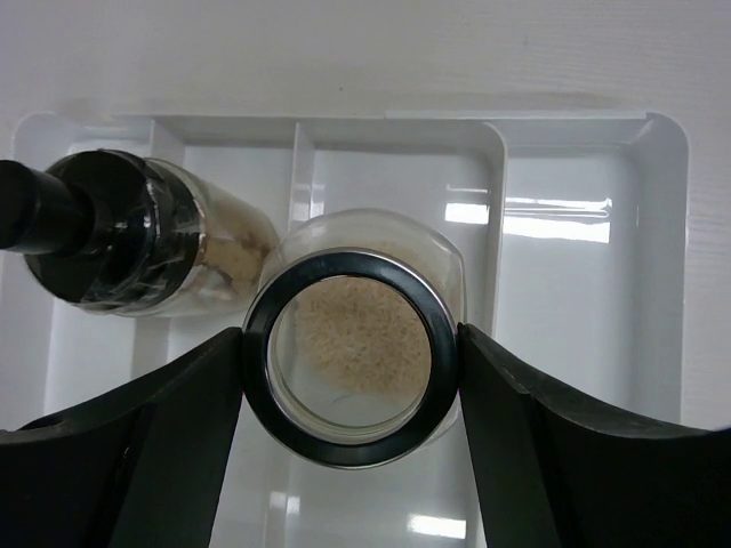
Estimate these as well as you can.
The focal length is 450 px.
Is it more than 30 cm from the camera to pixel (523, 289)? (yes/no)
No.
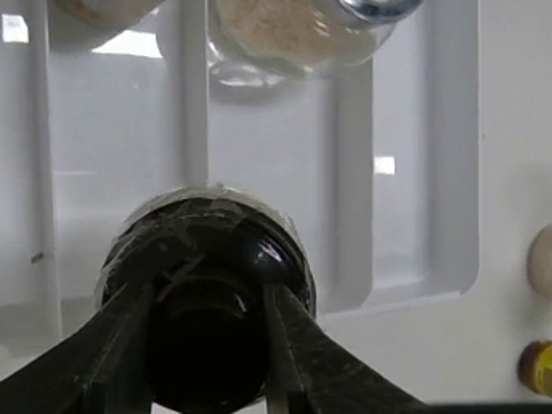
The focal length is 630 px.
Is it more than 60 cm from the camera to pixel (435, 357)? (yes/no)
No.
